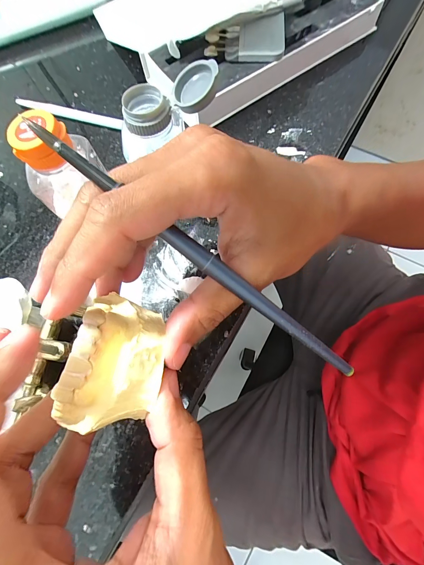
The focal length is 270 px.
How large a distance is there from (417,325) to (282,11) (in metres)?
0.36

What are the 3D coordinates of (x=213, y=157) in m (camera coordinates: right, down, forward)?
(0.000, -0.044, 0.096)

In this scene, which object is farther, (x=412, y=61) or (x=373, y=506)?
(x=412, y=61)

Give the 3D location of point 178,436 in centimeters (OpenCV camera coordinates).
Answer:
(-1.3, 5.9, 10.4)

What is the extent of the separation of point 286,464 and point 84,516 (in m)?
0.30

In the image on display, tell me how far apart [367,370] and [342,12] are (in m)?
0.36

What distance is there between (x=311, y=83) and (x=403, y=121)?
0.96 meters

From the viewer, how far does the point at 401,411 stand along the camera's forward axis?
276 millimetres

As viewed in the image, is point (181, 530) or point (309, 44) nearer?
point (181, 530)

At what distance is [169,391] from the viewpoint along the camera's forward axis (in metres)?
0.11

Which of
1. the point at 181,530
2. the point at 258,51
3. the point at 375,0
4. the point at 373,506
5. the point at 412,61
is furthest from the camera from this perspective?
the point at 412,61

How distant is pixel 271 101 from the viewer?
0.24m

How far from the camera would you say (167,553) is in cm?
8.8

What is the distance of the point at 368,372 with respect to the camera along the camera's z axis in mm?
324

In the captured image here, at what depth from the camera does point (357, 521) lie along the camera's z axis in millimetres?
309

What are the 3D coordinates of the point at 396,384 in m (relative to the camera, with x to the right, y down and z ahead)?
(0.198, 0.110, 0.292)

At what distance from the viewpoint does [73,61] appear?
0.28m

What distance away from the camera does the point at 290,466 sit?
36.7cm

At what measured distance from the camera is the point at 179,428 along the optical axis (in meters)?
0.10

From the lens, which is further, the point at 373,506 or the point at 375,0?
the point at 373,506

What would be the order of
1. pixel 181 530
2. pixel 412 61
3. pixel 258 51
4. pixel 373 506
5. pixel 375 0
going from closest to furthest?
1. pixel 181 530
2. pixel 258 51
3. pixel 375 0
4. pixel 373 506
5. pixel 412 61

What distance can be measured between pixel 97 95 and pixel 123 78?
0.03m

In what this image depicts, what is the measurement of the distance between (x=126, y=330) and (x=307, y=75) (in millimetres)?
284
